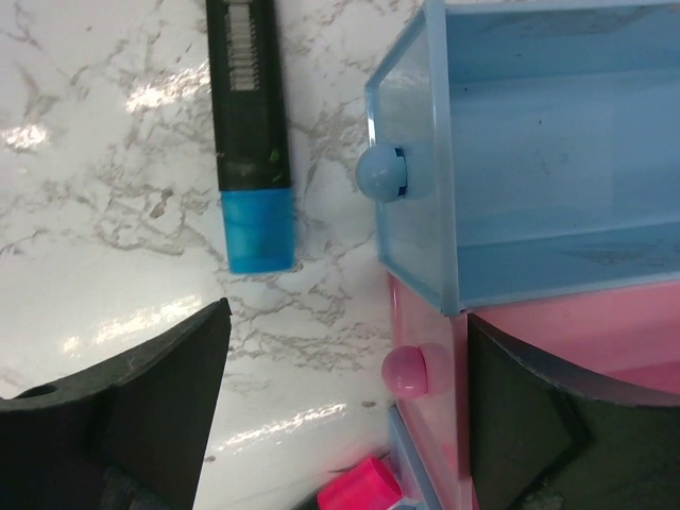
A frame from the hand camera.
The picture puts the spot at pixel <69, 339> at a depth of 17.2 centimeters.
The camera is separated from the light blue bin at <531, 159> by 17.8 centimeters.
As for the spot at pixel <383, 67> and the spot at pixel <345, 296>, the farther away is the spot at pixel <345, 296>.
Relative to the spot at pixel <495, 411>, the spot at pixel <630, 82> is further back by 7.8 centimeters.
